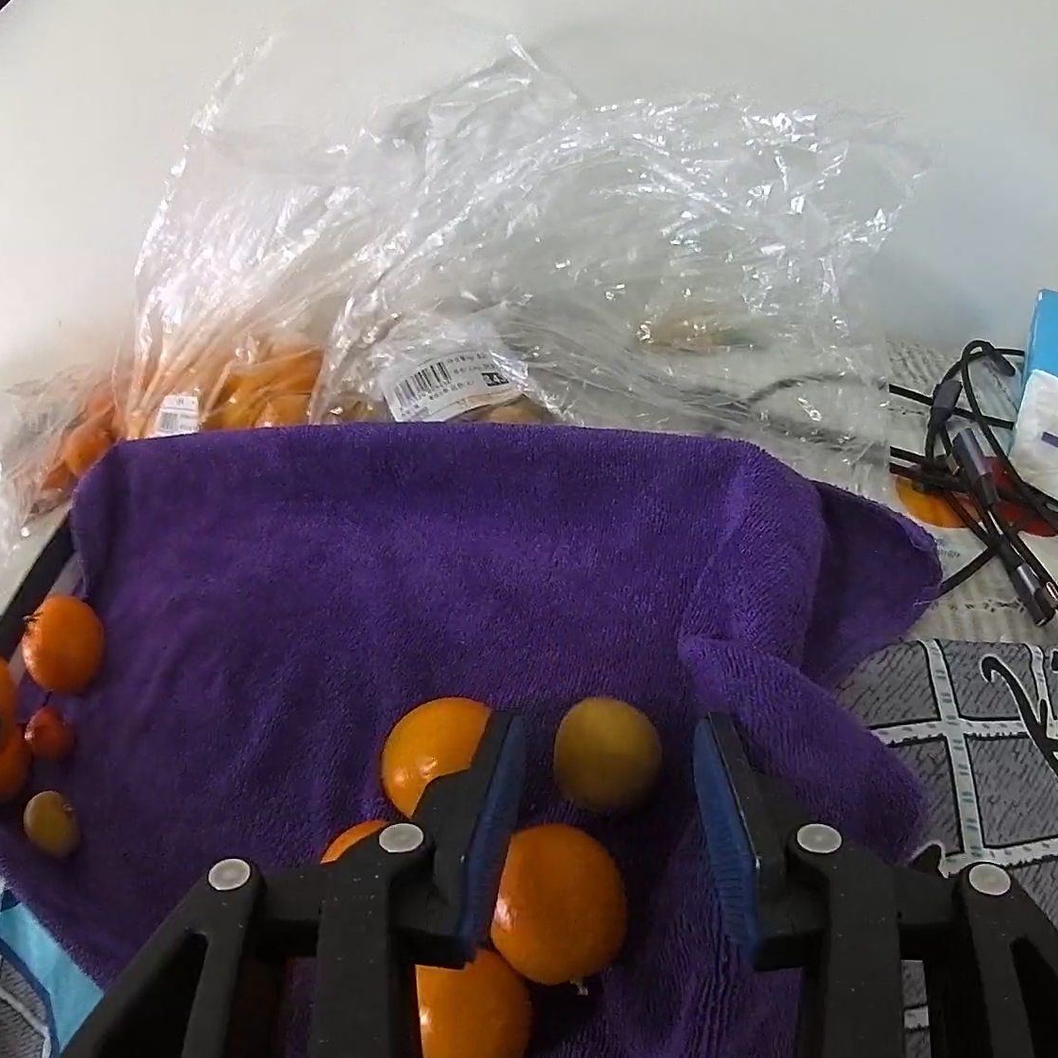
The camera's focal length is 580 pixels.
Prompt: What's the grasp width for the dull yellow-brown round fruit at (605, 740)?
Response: 2.5 cm.

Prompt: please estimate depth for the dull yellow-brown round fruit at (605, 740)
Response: 12.9 cm.

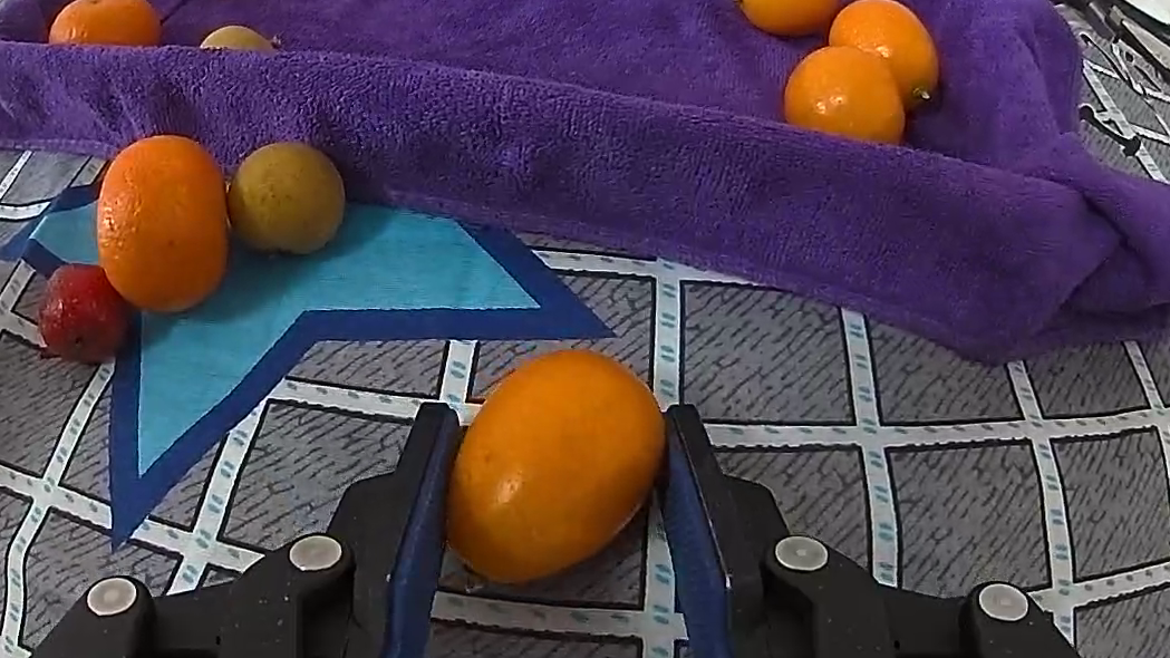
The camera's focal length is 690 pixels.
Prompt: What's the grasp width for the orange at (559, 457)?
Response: 2.9 cm.

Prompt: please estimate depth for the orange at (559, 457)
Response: 9.9 cm.

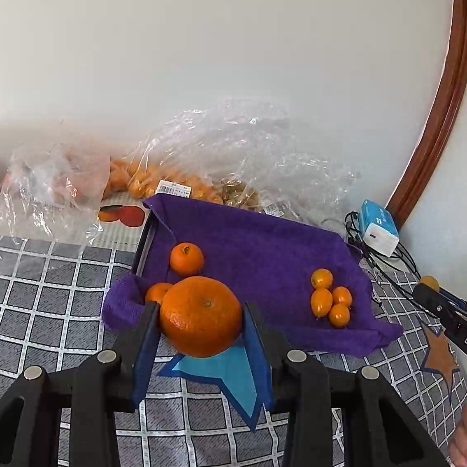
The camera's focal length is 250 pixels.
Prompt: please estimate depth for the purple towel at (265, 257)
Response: 37.3 cm.

